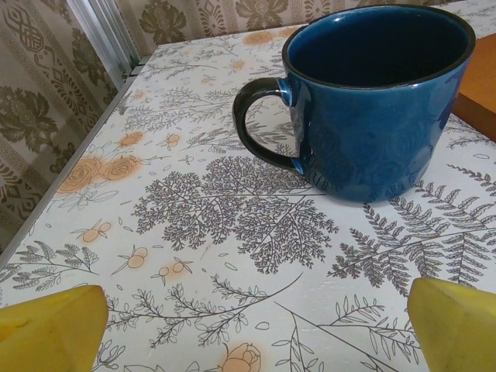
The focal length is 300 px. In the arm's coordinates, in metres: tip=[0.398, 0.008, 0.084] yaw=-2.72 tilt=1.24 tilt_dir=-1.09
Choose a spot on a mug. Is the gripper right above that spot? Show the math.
Mug: at (360, 131)
Spot straight below the gripper: (281, 358)
Gap right in the image ≈ 0.051 m
Gap up in the image ≈ 0.076 m
Image right, in the arm's axes = (cos(yaw), sin(yaw)) = (cos(-2.72), sin(-2.72)) = (-0.912, -0.409)
Image up, in the arm's axes = (-sin(yaw), cos(yaw)) = (0.409, -0.912)
Move = gap right × image right + gap up × image up = 0.051 × (-0.912, -0.409) + 0.076 × (0.409, -0.912) = (-0.015, -0.090) m
Goal = tip + move = (0.398, 0.008) + (-0.015, -0.090) = (0.383, -0.082) m
Length of the move = √((-0.015)² + (-0.090)²) = 0.091 m
Lined up (within 0.02 m)? 0.091 ≥ 0.02, so no
